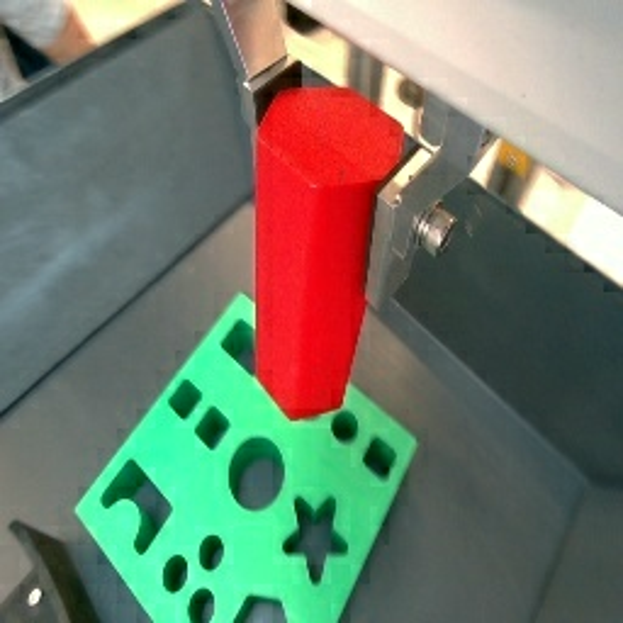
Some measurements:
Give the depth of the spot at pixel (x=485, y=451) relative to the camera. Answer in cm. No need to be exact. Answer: 41 cm
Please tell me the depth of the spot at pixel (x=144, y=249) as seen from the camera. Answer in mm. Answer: 514 mm
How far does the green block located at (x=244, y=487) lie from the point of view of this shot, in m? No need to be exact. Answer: 0.39 m
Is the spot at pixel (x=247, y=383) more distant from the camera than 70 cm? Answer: nope
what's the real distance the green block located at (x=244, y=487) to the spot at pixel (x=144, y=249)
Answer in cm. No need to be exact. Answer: 28 cm
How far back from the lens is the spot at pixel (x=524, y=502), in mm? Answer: 390 mm
